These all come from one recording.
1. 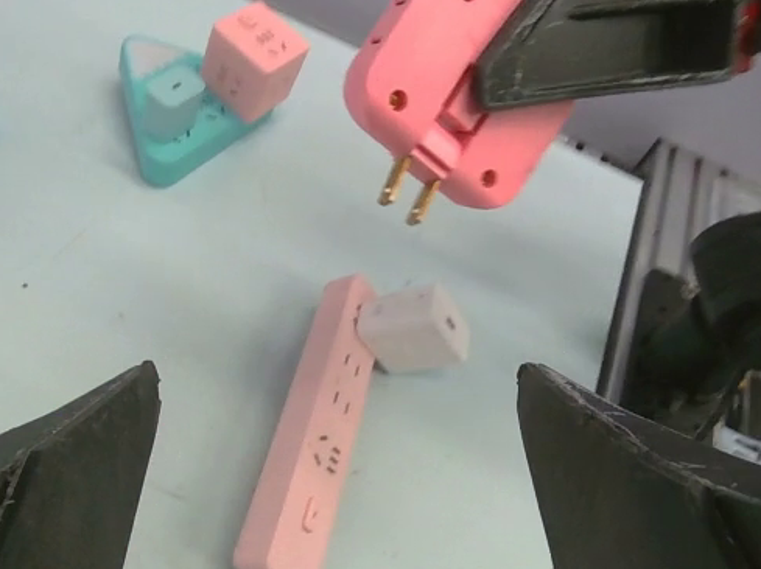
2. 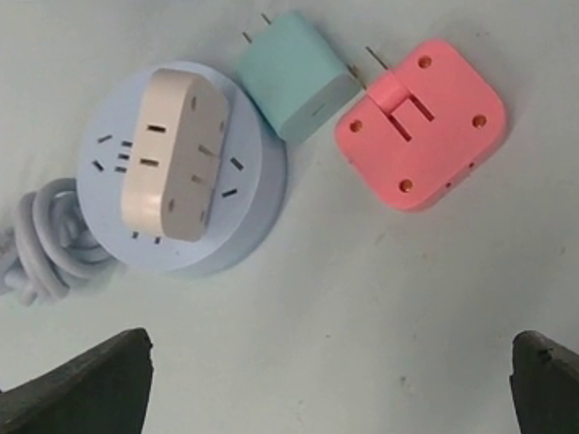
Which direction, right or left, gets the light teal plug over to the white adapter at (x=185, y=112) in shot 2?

left

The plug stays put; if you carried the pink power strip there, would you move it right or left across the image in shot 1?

right

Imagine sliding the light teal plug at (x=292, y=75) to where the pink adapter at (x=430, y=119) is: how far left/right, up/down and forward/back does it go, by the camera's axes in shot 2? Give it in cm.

right by 5.9, then down by 2.1, then back by 0.9

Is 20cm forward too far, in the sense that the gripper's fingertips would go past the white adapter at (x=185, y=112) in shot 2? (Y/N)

Y

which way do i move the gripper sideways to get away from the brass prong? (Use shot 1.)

left

